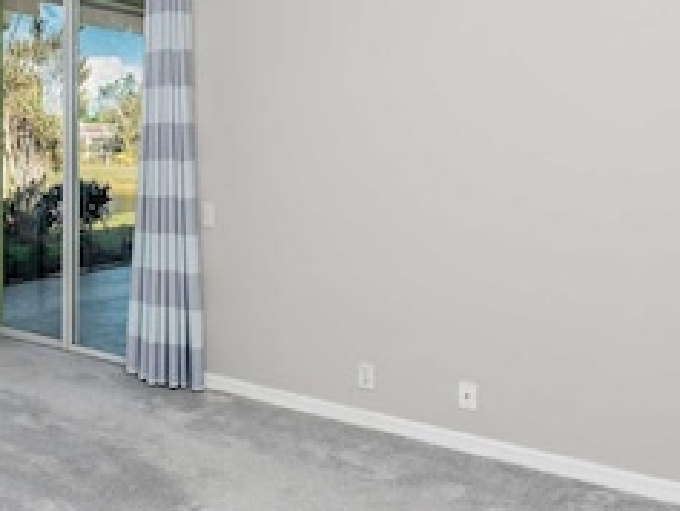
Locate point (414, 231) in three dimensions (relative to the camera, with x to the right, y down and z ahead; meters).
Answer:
(0.29, -0.13, 3.80)

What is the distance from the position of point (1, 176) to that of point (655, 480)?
4.00m

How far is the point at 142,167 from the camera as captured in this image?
426 cm

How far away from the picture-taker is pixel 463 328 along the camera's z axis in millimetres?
3755

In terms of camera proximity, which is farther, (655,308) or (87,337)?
(87,337)

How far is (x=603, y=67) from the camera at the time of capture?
11.1 ft

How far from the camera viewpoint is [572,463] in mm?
3615

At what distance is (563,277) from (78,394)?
2352 mm

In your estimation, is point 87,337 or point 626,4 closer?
point 626,4

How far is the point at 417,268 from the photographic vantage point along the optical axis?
3.82 metres

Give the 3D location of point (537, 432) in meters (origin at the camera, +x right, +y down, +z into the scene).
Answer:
(0.73, 0.68, 3.67)

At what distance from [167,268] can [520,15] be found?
209 centimetres

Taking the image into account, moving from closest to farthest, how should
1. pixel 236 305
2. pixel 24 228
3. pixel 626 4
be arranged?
pixel 626 4, pixel 236 305, pixel 24 228

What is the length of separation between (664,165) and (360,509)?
5.50 feet

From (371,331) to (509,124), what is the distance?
3.64ft

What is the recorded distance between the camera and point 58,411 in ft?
12.6

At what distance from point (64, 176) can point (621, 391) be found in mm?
3218

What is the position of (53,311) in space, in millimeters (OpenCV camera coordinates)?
(-1860, 372, 5050)

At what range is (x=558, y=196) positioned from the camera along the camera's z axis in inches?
139

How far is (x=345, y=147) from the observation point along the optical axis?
390cm

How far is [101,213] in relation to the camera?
488 centimetres

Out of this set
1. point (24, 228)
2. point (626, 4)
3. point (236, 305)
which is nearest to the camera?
point (626, 4)
